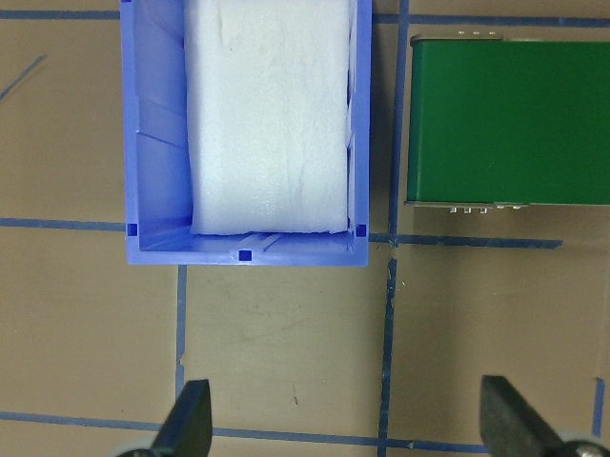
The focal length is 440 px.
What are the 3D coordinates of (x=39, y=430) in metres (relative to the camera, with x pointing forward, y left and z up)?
(0.534, 0.326, -0.244)

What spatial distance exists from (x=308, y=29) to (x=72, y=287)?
393mm

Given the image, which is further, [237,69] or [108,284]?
[108,284]

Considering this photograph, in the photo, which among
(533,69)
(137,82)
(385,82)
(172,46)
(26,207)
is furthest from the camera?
(26,207)

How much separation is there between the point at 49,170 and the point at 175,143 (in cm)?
18.2

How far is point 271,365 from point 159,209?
0.225m

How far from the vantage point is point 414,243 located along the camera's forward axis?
0.492 metres

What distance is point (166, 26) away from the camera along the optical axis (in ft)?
1.381

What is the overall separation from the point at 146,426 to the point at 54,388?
119mm

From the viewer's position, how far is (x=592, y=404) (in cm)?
49.5

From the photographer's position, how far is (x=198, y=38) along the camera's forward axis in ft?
1.499

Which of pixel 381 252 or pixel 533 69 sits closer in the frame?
pixel 533 69

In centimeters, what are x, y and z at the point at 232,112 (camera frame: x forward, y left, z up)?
(45.8, 7.8, 12.2)

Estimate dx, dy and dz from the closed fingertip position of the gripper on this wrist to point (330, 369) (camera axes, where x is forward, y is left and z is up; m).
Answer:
(0.348, -0.014, -0.103)

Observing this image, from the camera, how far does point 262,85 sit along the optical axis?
455 millimetres

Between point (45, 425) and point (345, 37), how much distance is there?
1.860 feet

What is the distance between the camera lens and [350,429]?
0.512 metres

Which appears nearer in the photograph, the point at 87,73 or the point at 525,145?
the point at 525,145

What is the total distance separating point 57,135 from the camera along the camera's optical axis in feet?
1.657

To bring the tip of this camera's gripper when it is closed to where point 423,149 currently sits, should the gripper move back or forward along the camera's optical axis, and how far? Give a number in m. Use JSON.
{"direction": "forward", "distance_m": 0.250}

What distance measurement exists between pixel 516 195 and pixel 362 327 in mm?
214

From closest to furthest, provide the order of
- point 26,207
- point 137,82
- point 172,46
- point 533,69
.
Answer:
point 137,82, point 533,69, point 172,46, point 26,207

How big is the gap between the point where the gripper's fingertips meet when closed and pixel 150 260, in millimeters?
251

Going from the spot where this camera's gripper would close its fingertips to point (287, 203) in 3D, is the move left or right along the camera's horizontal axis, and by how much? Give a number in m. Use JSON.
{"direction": "left", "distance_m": 0.034}

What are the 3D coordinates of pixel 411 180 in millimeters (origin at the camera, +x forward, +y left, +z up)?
(419, -98, 47)

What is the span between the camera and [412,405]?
506 millimetres

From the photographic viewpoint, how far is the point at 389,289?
1.632 ft
